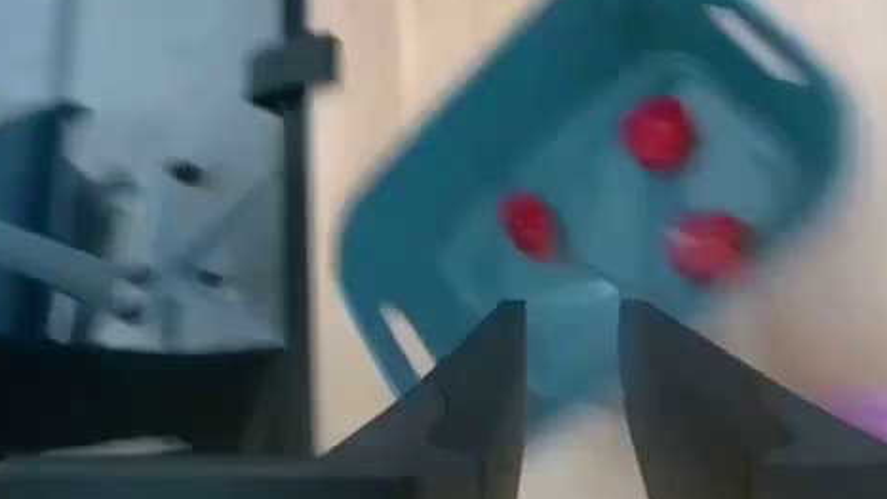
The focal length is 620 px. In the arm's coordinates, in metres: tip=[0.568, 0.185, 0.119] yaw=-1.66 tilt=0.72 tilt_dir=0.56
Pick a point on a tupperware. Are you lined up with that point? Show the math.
Tupperware: at (583, 193)
Where the gripper would land if lowered vertically: (714, 327)
Error right in the image ≈ -0.046 m
Error up in the image ≈ 0.050 m
Image right, in the arm's axes = (cos(yaw), sin(yaw)) = (cos(-1.66), sin(-1.66)) = (-0.089, -0.996)
Image up, in the arm's axes = (-sin(yaw), cos(yaw)) = (0.996, -0.089)
Move = error right × image right + error up × image up = -0.046 × (-0.089, -0.996) + 0.050 × (0.996, -0.089) = (0.054, 0.041) m
New position = tip + move = (0.568, 0.185) + (0.054, 0.041) = (0.622, 0.226) m
Length of the move = √(0.054² + 0.041²) = 0.068 m
Lined up (within 0.02 m)? 0.068 ≥ 0.02, so no
